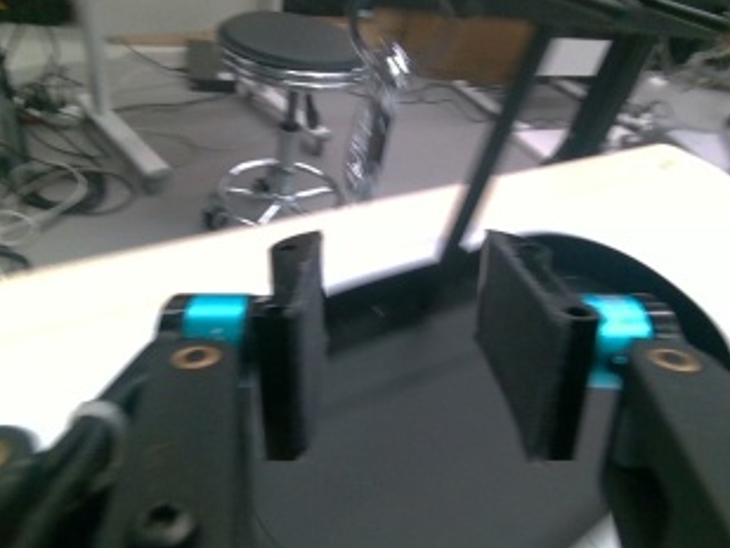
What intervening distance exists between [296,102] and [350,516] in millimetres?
1007

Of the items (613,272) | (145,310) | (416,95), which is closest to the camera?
(145,310)

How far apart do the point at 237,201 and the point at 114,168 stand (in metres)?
0.380

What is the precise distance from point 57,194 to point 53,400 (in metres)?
1.283

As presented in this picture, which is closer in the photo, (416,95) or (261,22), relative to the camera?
(261,22)

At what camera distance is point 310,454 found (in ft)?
0.745

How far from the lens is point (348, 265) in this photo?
0.358m

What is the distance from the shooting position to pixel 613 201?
47.9 cm

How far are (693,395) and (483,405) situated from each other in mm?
211

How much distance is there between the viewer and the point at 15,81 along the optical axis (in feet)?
5.441

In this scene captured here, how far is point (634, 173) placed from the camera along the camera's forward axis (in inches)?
22.25

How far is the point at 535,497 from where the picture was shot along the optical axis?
234mm

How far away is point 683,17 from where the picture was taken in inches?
8.18

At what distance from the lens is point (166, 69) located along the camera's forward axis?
203.1 centimetres

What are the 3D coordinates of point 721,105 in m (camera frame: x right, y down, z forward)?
(2.245, -1.065, 3.224)

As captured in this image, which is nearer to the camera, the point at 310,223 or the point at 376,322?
the point at 376,322

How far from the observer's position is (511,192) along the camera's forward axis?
474 millimetres

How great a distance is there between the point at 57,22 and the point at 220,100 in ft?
2.914

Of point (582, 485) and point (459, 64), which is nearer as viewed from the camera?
point (582, 485)

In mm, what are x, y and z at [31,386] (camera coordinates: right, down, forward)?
(-149, 50, 226)

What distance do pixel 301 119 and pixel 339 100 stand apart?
3.354ft

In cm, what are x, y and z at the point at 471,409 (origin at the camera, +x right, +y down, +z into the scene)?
(5.5, 7.0, 26.5)

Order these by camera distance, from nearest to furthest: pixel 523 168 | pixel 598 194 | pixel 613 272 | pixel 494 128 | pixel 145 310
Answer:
pixel 494 128 < pixel 145 310 < pixel 613 272 < pixel 598 194 < pixel 523 168
